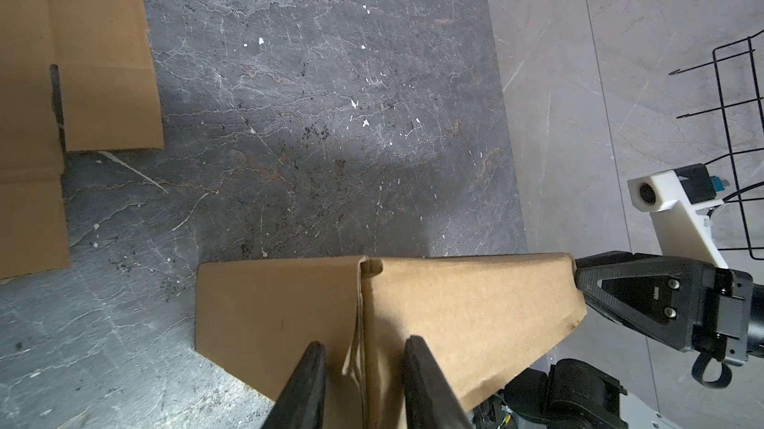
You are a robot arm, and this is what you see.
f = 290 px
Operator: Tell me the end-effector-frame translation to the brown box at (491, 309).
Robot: right 2.4 in, then down 0.8 in, then forward 1.5 in
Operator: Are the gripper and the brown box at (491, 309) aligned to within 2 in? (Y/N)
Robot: N
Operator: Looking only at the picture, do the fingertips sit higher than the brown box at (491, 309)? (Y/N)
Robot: N
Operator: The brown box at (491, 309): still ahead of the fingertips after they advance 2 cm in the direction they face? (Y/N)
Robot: Y
